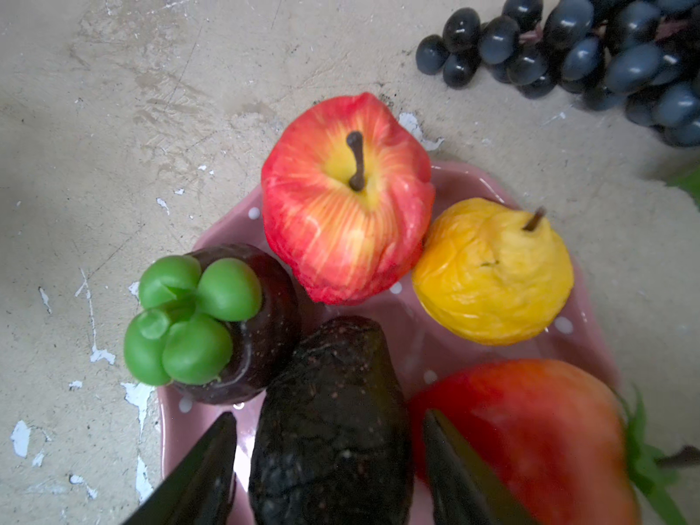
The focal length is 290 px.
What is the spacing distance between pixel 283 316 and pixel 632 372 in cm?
16.5

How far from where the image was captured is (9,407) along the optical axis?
15.3 centimetres

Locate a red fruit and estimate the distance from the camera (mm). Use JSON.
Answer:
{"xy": [536, 431], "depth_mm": 94}

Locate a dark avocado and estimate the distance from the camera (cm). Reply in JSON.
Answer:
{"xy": [331, 454], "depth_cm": 8.4}

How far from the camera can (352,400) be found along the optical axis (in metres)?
0.094

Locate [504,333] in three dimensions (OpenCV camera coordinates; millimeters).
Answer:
(54, 24, 110)

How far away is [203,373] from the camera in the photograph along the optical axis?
87 millimetres

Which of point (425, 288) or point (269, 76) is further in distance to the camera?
point (269, 76)

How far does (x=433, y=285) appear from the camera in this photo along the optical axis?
11.4 centimetres

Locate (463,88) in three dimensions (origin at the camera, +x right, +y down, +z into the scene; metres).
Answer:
(0.068, -0.098, 0.184)

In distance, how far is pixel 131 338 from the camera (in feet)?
0.298

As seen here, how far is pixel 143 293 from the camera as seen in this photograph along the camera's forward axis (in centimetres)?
9.3

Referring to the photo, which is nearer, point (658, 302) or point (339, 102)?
point (339, 102)

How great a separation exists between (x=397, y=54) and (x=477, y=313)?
0.539ft

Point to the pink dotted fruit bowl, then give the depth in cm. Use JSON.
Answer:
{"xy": [453, 179], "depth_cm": 14.8}

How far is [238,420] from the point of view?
0.140 metres

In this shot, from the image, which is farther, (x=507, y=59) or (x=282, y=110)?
(x=282, y=110)

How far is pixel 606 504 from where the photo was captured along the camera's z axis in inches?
3.40

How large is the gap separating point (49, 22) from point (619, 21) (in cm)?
36.6

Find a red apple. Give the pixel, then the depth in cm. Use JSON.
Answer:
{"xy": [344, 200], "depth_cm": 8.8}

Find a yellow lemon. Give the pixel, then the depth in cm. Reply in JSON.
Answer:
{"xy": [493, 273], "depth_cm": 9.9}

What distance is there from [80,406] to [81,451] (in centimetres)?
2.2
